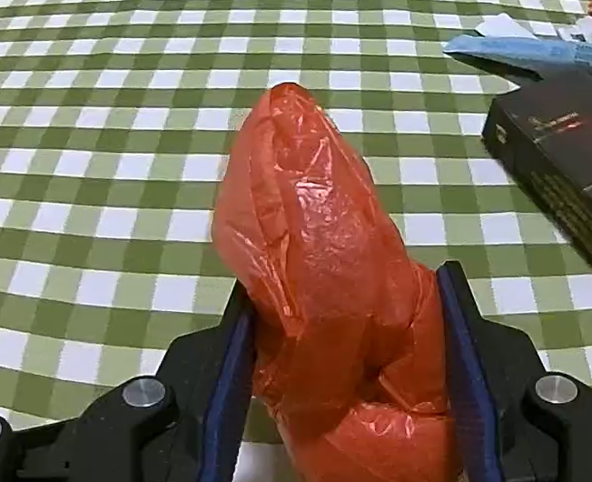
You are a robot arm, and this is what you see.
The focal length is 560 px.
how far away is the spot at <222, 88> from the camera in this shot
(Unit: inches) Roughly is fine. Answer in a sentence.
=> From the lens, the spot at <222, 88> is about 9 in away.
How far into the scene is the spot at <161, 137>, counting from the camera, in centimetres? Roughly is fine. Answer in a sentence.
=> Measured from the camera, the spot at <161, 137> is 22 cm away.
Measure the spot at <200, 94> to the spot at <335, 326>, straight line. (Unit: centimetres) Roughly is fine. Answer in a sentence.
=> The actual distance between the spot at <200, 94> and the spot at <335, 326> is close to 17 cm.
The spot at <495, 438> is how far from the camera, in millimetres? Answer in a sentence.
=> Along the camera's viewing axis, the spot at <495, 438> is 73 mm out.
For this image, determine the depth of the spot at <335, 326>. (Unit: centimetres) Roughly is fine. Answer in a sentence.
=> From the lens, the spot at <335, 326> is about 9 cm away.
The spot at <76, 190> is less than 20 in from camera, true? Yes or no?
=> Yes
